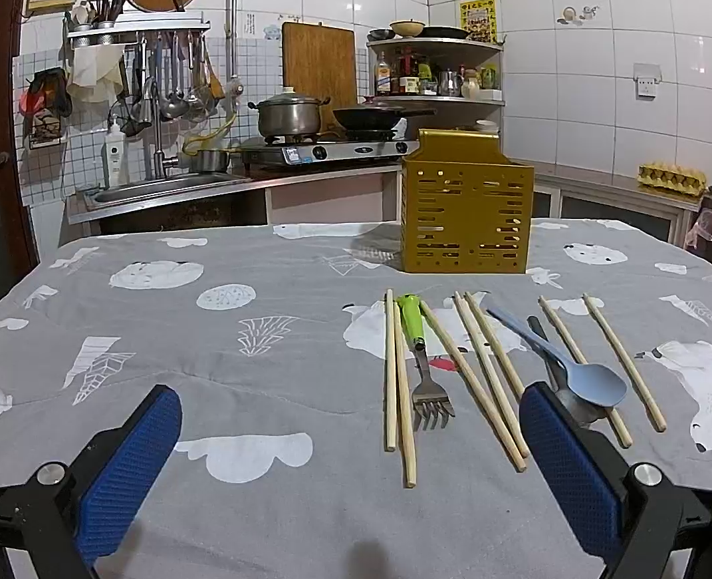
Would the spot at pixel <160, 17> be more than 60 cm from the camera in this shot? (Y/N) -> Y
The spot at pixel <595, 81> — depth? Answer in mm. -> 1591 mm
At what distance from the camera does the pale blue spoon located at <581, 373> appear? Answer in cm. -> 27.0 cm
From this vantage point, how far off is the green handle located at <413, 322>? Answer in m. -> 0.354 m
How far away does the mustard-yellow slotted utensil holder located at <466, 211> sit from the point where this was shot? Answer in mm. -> 454 mm
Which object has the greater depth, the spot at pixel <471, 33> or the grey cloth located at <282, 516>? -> the spot at pixel <471, 33>
